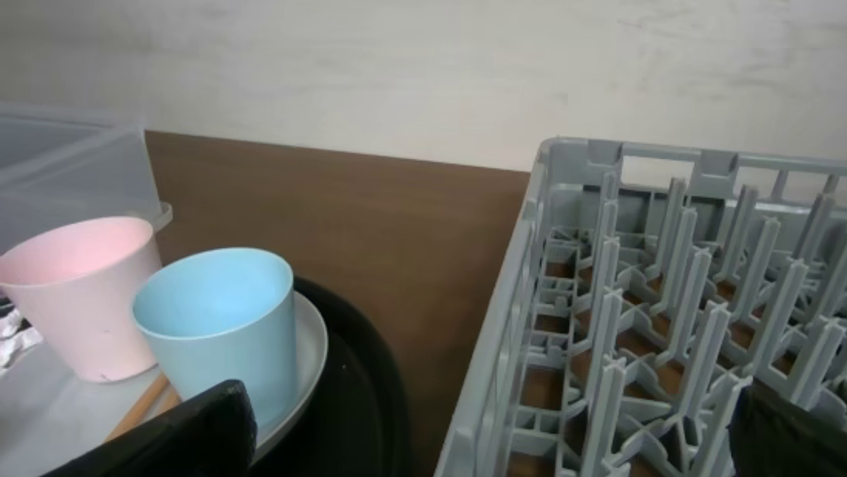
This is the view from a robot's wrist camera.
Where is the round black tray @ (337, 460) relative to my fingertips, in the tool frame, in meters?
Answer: left: 0.083 metres, down: 0.156 metres, forward: 0.120 metres
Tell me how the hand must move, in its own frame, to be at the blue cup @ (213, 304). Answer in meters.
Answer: left: 0.161 metres, down: 0.090 metres, forward: 0.171 metres
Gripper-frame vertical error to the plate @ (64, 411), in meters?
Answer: down: 0.150 metres
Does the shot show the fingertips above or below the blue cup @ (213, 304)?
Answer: below
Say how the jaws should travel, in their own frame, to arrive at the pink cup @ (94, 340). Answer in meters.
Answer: left: 0.229 metres, down: 0.108 metres, forward: 0.160 metres
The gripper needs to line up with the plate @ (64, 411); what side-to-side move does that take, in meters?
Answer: left: 0.252 metres
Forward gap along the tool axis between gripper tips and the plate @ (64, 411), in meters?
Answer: 0.148 metres
